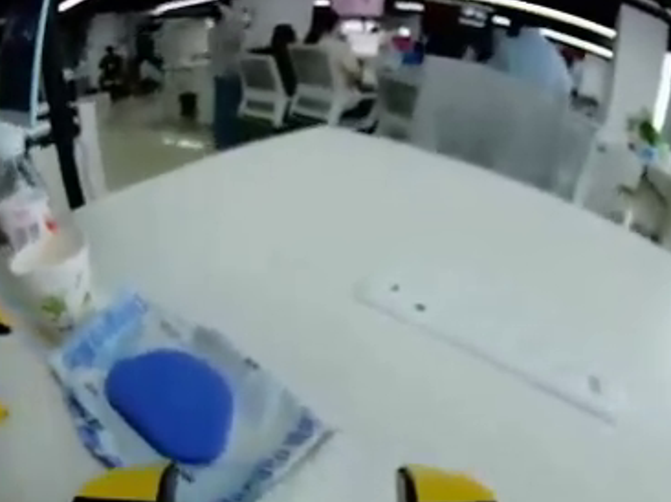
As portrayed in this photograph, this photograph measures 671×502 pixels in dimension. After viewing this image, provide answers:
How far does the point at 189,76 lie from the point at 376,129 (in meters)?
2.74

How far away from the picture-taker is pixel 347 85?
2379 mm

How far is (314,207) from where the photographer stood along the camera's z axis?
1.792 feet

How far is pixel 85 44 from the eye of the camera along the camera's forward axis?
12.958 ft

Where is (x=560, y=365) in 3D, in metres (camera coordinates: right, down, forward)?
(0.220, 0.101, 0.318)

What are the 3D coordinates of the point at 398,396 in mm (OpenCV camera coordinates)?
(50, 108, 276)

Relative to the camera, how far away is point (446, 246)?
48.8 centimetres

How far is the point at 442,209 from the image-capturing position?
0.59m

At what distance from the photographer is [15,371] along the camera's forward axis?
23.7 cm

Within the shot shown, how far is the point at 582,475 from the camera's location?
0.22 metres

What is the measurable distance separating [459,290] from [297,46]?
241.0 centimetres

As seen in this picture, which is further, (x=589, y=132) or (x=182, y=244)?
(x=589, y=132)

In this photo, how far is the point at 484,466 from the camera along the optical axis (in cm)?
22.6

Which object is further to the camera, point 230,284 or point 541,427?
point 230,284

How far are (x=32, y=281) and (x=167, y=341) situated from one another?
0.12 meters

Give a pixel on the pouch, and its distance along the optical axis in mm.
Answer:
[182, 413], 228 mm

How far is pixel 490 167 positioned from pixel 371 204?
2.086 ft

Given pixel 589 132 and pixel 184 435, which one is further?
pixel 589 132
